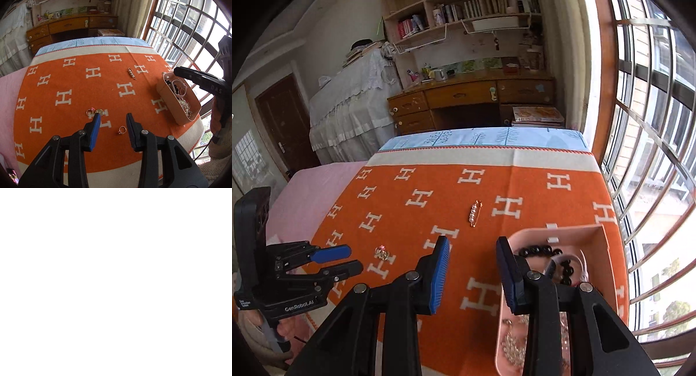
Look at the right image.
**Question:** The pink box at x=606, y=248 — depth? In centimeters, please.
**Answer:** 15.9 cm

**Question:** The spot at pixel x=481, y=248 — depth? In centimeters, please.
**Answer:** 24.8 cm

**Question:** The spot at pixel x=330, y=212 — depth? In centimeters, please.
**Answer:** 38.2 cm

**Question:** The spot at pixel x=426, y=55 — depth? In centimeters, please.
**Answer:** 120.9 cm

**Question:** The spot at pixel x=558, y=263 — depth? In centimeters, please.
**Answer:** 19.1 cm

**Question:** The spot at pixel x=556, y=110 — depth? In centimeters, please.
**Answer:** 78.3 cm

